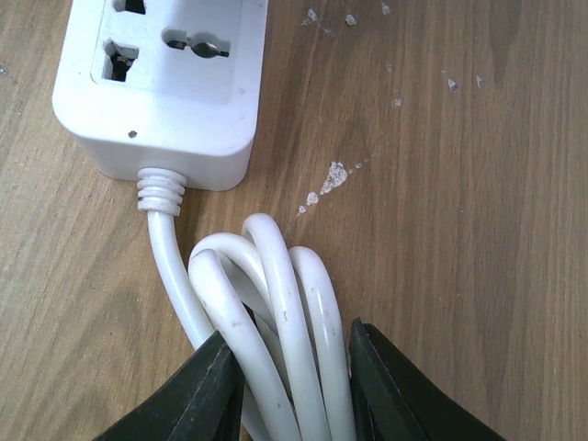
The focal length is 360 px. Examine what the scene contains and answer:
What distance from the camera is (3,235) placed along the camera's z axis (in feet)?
0.334

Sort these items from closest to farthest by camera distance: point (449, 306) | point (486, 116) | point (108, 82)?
point (108, 82) < point (449, 306) < point (486, 116)

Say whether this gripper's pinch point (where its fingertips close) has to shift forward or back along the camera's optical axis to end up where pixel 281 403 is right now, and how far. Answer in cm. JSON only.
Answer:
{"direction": "back", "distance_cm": 1.7}

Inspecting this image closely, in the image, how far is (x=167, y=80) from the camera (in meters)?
0.089

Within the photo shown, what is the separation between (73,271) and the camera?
10.5 cm

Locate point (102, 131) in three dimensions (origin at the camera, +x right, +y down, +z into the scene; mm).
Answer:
(-45, -21, 84)

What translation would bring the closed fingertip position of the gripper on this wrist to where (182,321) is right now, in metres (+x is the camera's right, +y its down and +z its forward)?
(-0.032, -0.006, 0.003)

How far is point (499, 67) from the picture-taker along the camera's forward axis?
0.159 meters

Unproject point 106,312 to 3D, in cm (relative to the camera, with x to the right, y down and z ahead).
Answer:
(-5.5, 2.7, 10.5)

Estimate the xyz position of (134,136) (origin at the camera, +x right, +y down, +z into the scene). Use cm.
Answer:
(-3.8, -2.0, 8.5)

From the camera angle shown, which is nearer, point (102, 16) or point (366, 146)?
point (102, 16)

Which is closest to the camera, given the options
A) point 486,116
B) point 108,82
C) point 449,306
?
point 108,82

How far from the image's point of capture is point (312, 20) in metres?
0.140

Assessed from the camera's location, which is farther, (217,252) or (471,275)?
(471,275)

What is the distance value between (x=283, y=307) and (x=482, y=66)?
0.143 meters

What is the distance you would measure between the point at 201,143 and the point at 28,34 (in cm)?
7.8

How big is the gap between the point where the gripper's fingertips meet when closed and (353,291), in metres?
0.035

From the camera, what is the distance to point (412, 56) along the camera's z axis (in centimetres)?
14.8

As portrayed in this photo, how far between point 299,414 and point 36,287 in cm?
8.2

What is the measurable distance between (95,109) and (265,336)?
0.233 ft

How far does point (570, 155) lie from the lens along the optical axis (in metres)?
0.159

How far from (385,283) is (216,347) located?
0.226ft

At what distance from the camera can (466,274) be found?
13.5cm

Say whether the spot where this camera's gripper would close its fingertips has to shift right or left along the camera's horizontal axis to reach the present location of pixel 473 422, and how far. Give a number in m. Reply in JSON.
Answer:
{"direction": "right", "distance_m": 0.025}

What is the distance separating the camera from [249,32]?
0.321 feet

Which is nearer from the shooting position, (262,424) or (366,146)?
(262,424)
